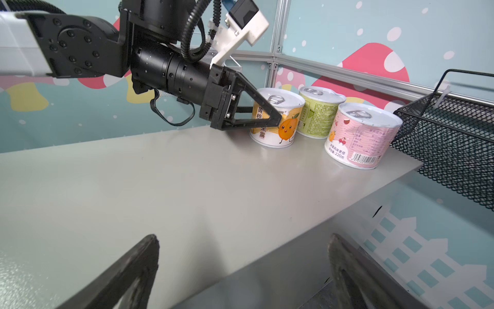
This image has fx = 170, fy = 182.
Q1. hmm, the green can... left of my hand or right?
A1. Right

Q2. After going 100 millimetres forward, am I still short of the green can? Write 1 for yes and 0 for no.
A2. 1

Q3. In the end effector frame, what up/down move lines me up with the green can? In millimeters, please. No need to be exact. Say it as you would aloud.
A3. Up by twenty-nine millimetres

